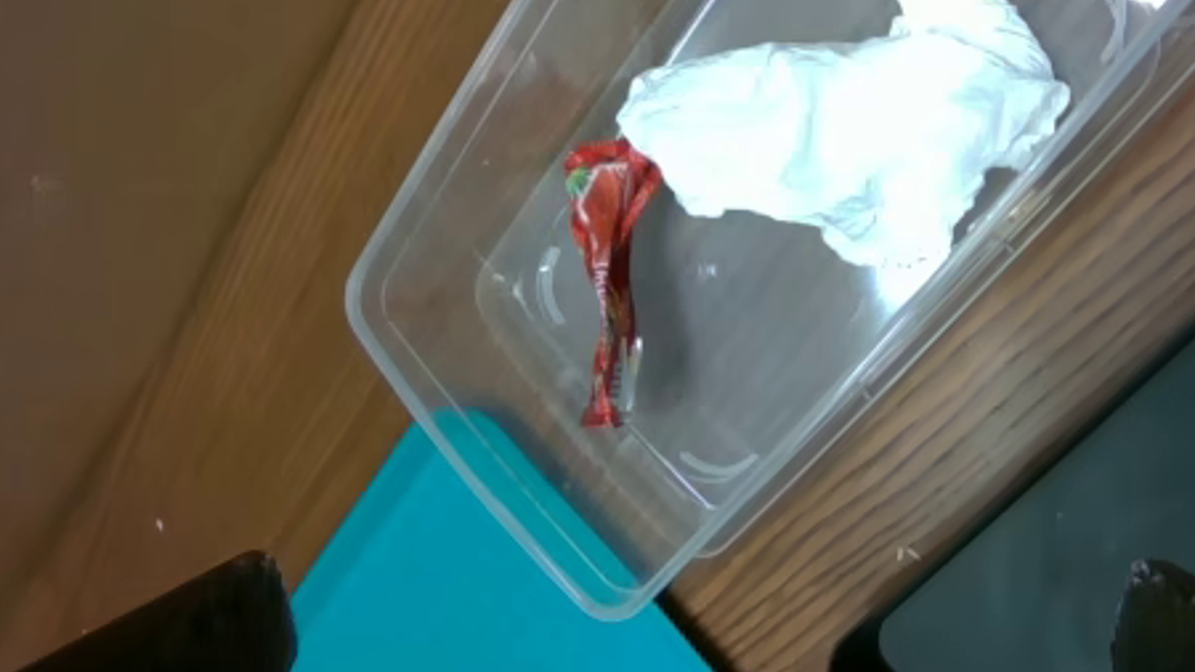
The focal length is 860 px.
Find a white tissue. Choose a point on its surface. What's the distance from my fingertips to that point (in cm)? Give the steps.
Where the fingertips would meet: pixel (697, 602), depth ≈ 9.5 cm
White tissue: pixel (840, 139), depth ≈ 34.0 cm
Forward = object depth − fingertip depth = 34.0 − 9.5 = 24.5 cm
Right of the fingertips ≈ 5.6 cm
Down from the fingertips ≈ -9.2 cm
Straight-line distance = √(forward² + right² + down²) = √(24.5² + 5.6² + (-9.2)²) = 26.8 cm
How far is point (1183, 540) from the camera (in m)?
0.323
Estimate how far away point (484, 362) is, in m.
0.465
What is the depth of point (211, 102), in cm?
48.5
